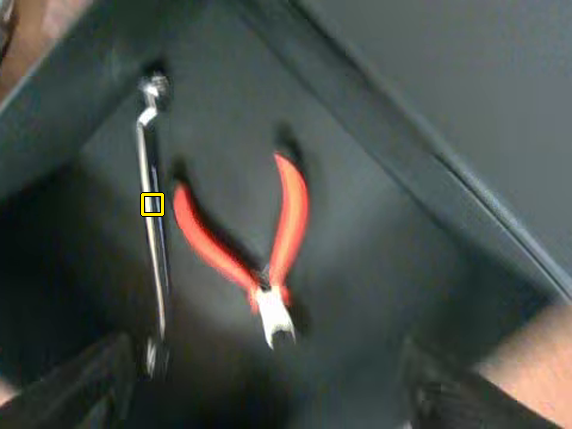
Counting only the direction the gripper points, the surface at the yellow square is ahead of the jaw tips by 13 cm.
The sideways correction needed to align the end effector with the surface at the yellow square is 6 cm left.
